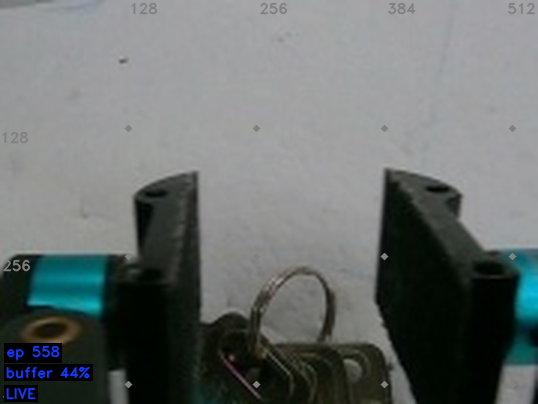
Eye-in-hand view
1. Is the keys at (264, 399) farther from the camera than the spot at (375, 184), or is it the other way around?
It would be the spot at (375, 184).
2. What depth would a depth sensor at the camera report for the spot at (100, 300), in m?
0.079 metres from the camera.
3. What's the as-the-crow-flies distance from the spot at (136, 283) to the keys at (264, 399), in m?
I'd say 0.042 metres.
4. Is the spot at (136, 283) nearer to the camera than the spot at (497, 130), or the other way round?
The spot at (136, 283) is closest.
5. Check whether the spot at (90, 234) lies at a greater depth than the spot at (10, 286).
yes
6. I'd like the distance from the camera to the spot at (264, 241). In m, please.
0.130 metres from the camera.
